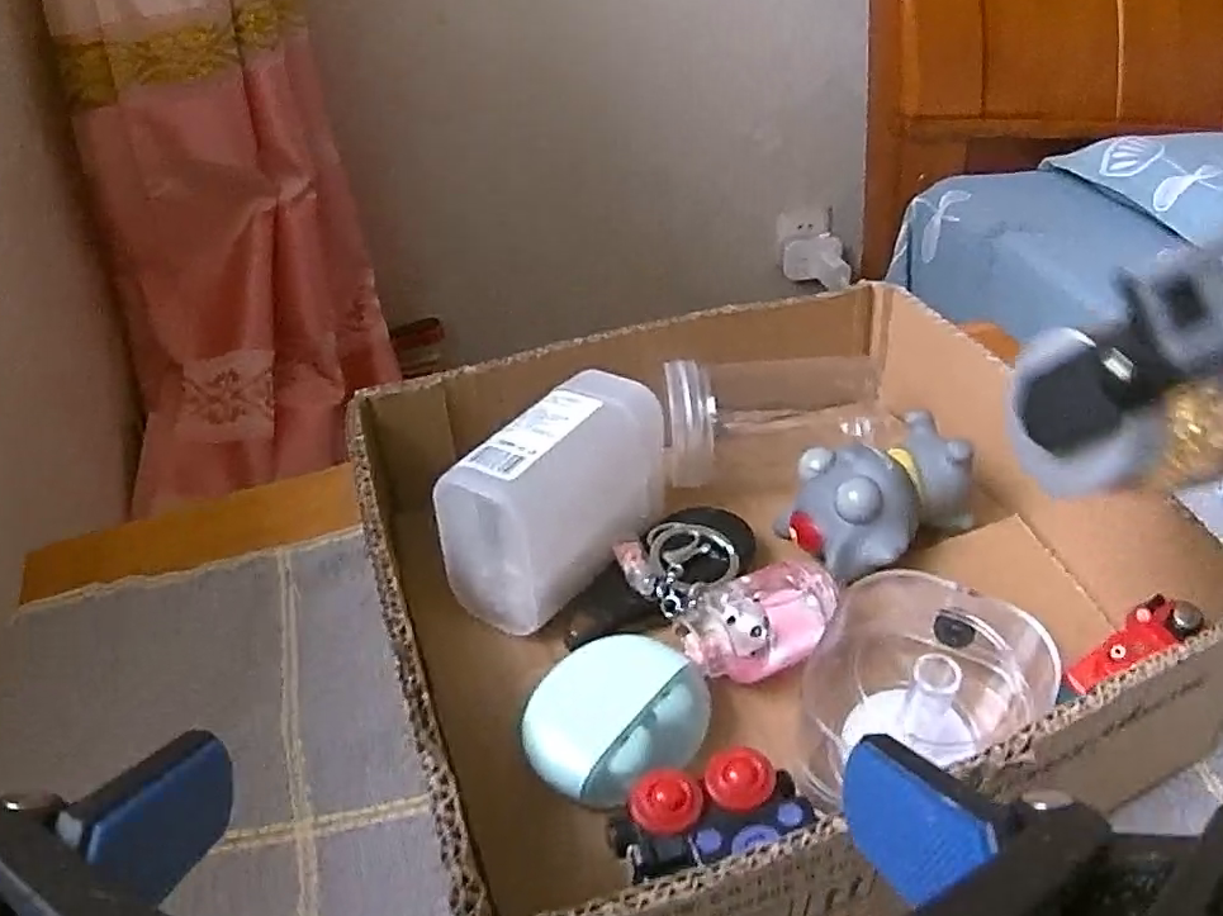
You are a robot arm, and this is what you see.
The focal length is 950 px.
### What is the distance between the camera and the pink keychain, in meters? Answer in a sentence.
Relative to the camera, the pink keychain sits at a depth of 0.291 meters.

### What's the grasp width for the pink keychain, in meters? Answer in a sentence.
Side to side, the width of the pink keychain is about 0.033 meters.

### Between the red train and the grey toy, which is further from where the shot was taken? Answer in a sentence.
Of the grey toy and the red train, the more remote from the camera is the grey toy.

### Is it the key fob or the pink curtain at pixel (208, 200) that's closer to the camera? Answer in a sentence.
Comparing the key fob and the pink curtain, the smaller distance from the camera belongs to the key fob.

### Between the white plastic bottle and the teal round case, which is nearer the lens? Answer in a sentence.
In the comparison between the teal round case and the white plastic bottle, the closer to the camera is the teal round case.

